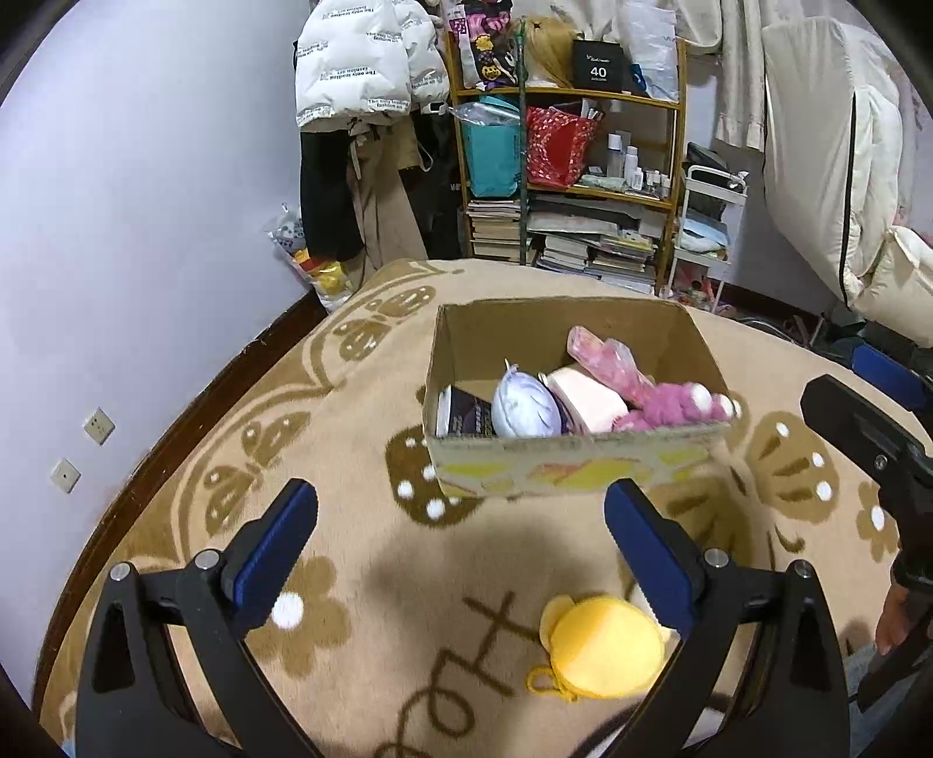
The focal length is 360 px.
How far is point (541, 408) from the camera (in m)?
0.25
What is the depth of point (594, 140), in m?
0.93
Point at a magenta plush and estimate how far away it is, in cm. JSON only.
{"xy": [670, 403], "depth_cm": 22.9}
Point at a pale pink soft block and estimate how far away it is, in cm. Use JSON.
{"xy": [583, 400], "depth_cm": 31.4}
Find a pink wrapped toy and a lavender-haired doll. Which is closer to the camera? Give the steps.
Pink wrapped toy: pixel (606, 361), depth ≈ 31.0 cm
Lavender-haired doll: pixel (523, 408), depth ≈ 24.6 cm
Comparison: 24.6 < 31.0
Closer to the camera: lavender-haired doll
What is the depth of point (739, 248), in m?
1.02
